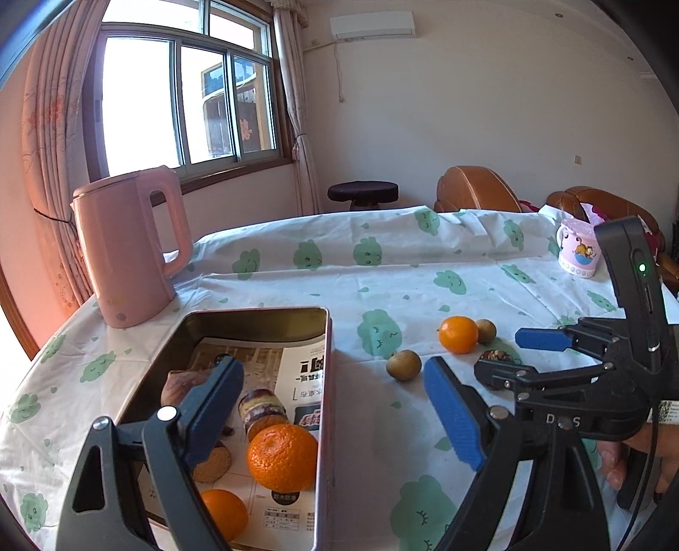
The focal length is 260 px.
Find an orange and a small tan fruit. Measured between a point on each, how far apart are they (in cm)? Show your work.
Orange: at (281, 454), depth ≈ 12.1 cm
Small tan fruit: at (404, 366), depth ≈ 19.5 cm
Offset across the image ≈ 9.1 cm
Depth offset = 19.5 - 12.1 = 7.4 cm
Distance = √(offset across the image² + depth offset²) = √(9.1² + 7.4²) = 11.7 cm
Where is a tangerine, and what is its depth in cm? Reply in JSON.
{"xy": [220, 498], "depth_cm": 10.1}
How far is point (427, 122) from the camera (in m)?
1.91
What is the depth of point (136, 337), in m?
0.27
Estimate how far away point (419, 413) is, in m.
0.17
